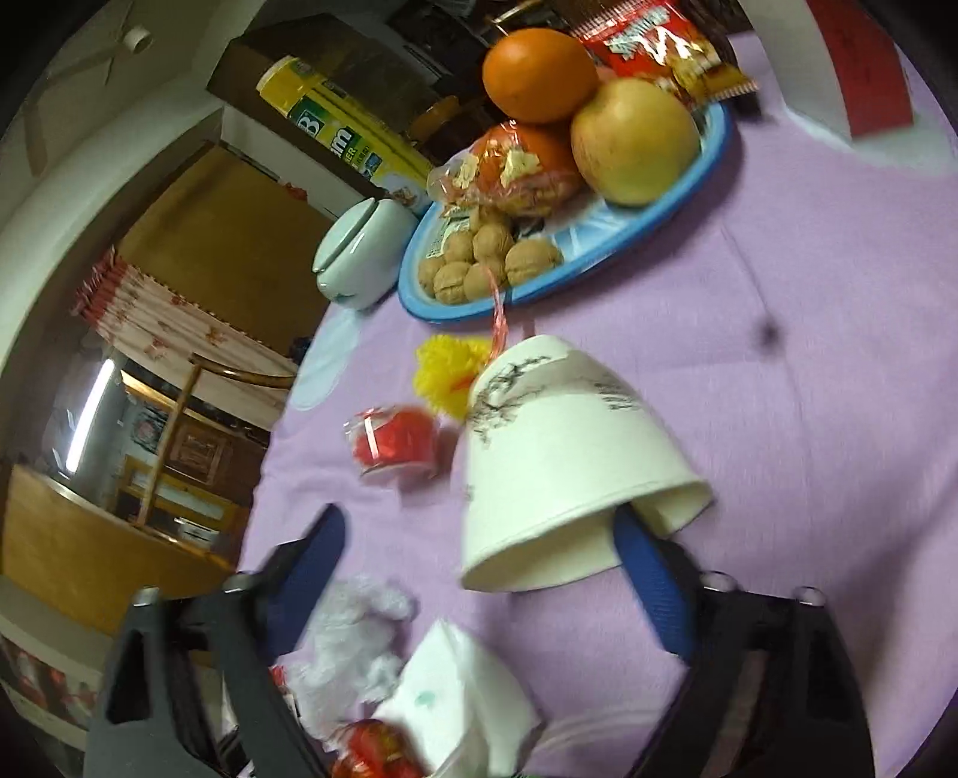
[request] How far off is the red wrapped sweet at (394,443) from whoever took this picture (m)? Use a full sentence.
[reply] From where the picture was taken, the red wrapped sweet at (394,443) is about 0.179 m away.
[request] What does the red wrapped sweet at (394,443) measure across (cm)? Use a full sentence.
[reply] Width-wise, the red wrapped sweet at (394,443) comes in at 3.2 cm.
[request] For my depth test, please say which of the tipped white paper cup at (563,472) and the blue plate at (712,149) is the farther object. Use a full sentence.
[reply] In terms of distance to the camera, between the tipped white paper cup at (563,472) and the blue plate at (712,149) the larger belongs to the blue plate.
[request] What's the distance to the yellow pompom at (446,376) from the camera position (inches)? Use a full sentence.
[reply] The distance from the camera to the yellow pompom at (446,376) is 6.7 in.
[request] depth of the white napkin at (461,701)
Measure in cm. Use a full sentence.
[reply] In camera coordinates, the white napkin at (461,701) has a depth of 11.8 cm.
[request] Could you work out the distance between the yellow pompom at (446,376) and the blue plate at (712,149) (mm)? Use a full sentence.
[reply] distance from the yellow pompom at (446,376) to the blue plate at (712,149) is roughly 187 mm
